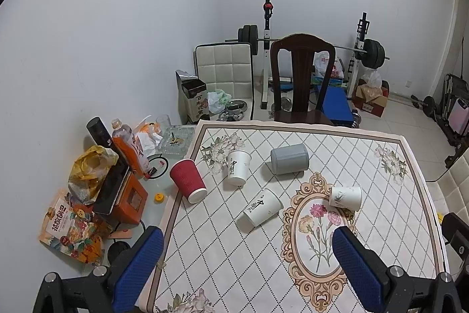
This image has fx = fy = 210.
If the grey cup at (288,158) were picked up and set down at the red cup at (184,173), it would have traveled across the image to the left.
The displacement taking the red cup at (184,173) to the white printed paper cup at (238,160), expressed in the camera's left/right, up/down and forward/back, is 15.1 cm to the right, 3.9 cm up and 3.8 cm forward.
